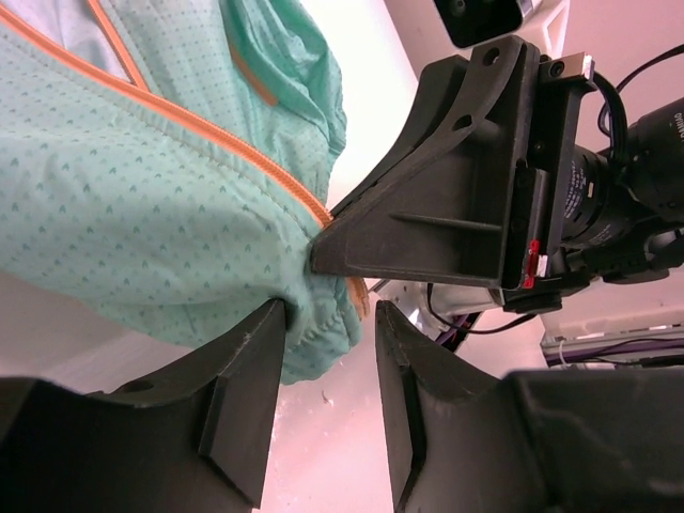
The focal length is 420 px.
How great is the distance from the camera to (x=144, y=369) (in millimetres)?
245

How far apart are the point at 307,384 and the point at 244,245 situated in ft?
0.716

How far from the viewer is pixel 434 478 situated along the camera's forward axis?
64 mm

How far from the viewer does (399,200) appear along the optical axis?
0.517ft

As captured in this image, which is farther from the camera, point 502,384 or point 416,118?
point 416,118

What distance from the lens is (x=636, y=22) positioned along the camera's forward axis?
56.2 centimetres

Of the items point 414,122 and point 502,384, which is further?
point 414,122

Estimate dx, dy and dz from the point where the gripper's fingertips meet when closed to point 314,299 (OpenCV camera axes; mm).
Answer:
(-2, -1, 7)

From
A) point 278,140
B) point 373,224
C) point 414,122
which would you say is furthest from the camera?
point 278,140

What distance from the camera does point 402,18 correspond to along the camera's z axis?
0.706 metres

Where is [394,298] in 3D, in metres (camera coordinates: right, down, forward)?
(0.059, 0.043, 0.442)

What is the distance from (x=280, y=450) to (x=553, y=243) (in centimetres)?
22.8

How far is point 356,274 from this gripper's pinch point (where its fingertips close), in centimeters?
1.7

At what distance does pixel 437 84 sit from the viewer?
184 mm

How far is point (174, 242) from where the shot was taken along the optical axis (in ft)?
0.463

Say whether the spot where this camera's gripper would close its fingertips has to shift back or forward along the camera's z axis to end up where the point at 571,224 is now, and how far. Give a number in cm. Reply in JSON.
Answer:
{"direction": "forward", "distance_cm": 6.4}

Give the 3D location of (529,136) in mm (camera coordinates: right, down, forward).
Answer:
(81, -51, 178)

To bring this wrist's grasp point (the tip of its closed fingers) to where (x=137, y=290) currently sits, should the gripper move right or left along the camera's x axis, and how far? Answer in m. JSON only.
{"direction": "left", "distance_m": 0.062}

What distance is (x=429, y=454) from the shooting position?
0.206ft

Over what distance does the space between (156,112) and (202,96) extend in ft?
0.528

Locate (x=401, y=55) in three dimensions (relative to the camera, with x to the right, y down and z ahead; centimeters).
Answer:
(10.3, -32.4, 68.4)

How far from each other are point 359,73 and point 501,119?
0.427 m

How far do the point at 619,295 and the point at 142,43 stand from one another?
801 millimetres

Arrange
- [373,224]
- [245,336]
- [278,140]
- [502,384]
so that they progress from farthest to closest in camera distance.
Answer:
[278,140] → [373,224] → [245,336] → [502,384]

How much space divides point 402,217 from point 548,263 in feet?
0.221

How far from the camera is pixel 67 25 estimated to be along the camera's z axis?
258 millimetres

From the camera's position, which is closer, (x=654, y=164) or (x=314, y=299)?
(x=314, y=299)
